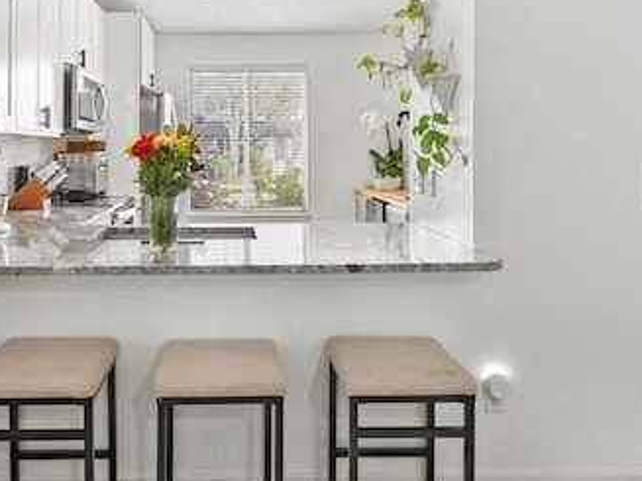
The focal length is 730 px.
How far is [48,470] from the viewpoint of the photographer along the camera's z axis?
2.59m

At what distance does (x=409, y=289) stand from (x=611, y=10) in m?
1.23

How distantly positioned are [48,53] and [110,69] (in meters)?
1.63

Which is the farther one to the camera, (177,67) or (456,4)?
(177,67)

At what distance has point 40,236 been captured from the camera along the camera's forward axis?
9.79 feet

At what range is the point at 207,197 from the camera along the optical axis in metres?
6.89

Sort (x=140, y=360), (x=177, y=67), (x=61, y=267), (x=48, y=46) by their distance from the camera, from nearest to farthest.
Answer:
1. (x=61, y=267)
2. (x=140, y=360)
3. (x=48, y=46)
4. (x=177, y=67)

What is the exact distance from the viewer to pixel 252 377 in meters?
2.14

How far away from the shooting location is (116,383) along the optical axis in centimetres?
256

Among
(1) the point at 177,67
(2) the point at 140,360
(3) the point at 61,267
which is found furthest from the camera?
(1) the point at 177,67

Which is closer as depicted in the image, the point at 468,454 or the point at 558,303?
the point at 468,454

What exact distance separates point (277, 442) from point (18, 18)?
7.72 ft

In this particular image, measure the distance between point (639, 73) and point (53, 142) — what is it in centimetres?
391

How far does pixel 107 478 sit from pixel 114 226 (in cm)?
118

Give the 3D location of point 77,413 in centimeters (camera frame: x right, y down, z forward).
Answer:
(-87, 62, 256)

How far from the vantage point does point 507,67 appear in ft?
8.68

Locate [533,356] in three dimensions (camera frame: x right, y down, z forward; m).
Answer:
(0.76, 0.41, 2.78)

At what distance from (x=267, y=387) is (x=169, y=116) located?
407 centimetres

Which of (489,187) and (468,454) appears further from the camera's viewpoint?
(489,187)

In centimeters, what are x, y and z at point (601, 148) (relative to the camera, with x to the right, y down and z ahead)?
(100, -34, 272)

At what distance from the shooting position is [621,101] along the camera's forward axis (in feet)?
8.90

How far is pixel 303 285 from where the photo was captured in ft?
8.62

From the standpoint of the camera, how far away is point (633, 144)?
8.97ft
